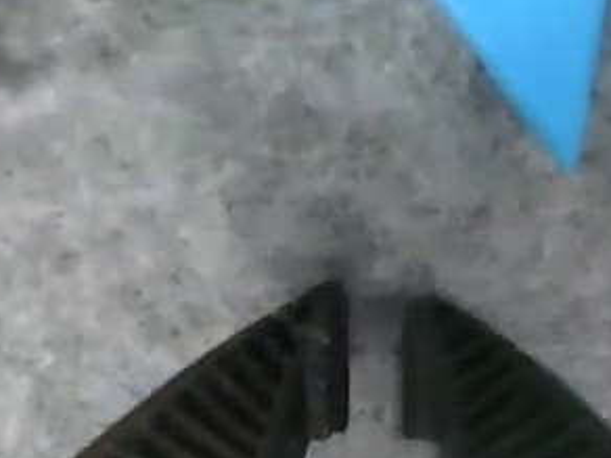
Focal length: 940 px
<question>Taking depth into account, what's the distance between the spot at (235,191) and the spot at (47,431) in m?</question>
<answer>Approximately 0.043 meters.</answer>
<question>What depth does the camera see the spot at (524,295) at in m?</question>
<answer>The camera is 0.116 meters from the spot at (524,295).</answer>
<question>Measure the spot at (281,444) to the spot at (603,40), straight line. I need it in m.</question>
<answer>It's about 0.056 meters.</answer>
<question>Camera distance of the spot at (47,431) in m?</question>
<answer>0.130 meters.</answer>
